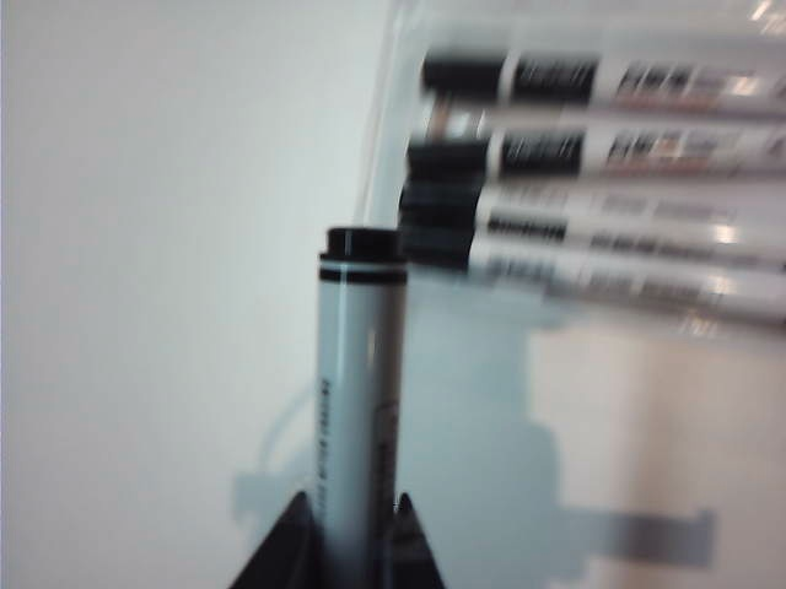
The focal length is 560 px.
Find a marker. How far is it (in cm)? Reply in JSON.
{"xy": [361, 264], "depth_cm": 8.7}
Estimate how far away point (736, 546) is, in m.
0.190
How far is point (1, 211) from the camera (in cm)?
30.6
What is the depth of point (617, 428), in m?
0.203
